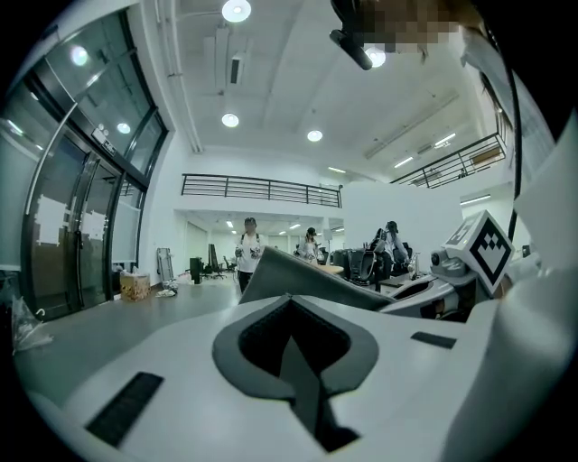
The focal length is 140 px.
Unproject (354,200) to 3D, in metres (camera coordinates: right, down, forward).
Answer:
(2.567, -1.209, 4.974)

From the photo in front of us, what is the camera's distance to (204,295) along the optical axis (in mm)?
2847

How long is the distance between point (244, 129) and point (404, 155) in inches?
322.73

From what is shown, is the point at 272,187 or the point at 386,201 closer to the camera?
the point at 386,201

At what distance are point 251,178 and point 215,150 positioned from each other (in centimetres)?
197.1

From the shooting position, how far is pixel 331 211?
556.1cm

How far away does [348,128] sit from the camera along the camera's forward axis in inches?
184.98

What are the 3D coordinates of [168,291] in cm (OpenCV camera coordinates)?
(-286.6, 142.1, 244.8)

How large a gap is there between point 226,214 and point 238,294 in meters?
2.80

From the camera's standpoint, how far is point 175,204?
3.69 metres

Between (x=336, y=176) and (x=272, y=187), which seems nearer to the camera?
(x=272, y=187)

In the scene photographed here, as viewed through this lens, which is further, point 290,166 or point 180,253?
point 290,166

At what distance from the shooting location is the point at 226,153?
466.7cm

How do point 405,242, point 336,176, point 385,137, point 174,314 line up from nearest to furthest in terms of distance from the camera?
point 174,314
point 405,242
point 385,137
point 336,176

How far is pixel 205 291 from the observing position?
127.28 inches

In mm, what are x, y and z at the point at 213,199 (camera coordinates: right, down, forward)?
(-2523, -1059, 4149)

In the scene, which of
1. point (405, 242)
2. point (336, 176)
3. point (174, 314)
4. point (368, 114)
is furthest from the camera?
point (336, 176)

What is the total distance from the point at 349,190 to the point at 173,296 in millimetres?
6684

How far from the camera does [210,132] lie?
412.1 centimetres

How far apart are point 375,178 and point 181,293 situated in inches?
390.99

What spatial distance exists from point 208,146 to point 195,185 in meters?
1.71

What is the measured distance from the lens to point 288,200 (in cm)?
509.9

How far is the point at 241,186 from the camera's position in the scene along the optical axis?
15.107 ft
